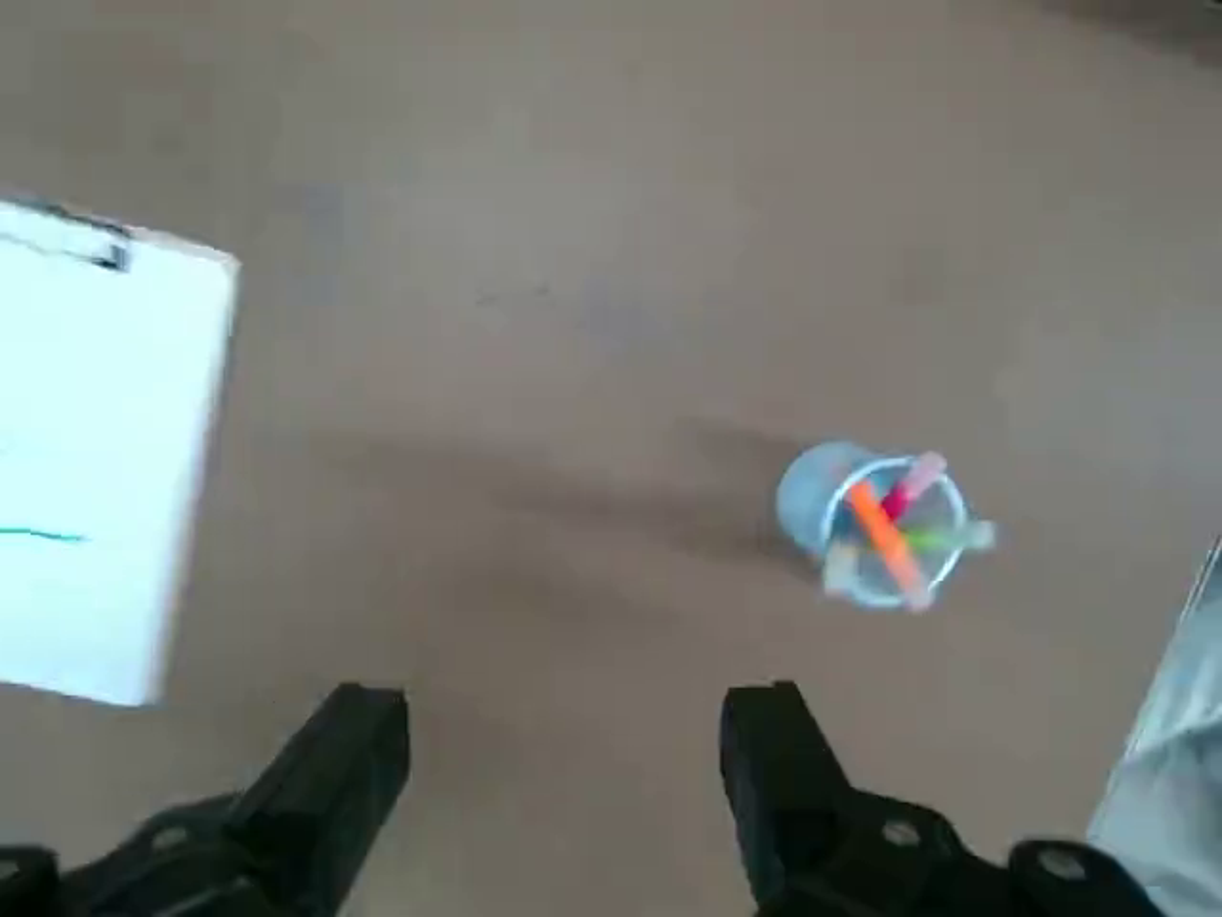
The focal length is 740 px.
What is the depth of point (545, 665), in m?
0.525
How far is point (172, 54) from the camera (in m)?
0.437
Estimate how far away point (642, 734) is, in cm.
54.3
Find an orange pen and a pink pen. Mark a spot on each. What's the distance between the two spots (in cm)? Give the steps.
Orange pen: pixel (884, 535), depth: about 43.2 cm
Pink pen: pixel (927, 469), depth: about 40.7 cm
Offset across the image: about 4.2 cm
Depth offset = 43.2 - 40.7 = 2.5 cm
Total distance = sqrt(offset across the image^2 + depth offset^2) = sqrt(4.2^2 + 2.5^2) = 4.9 cm
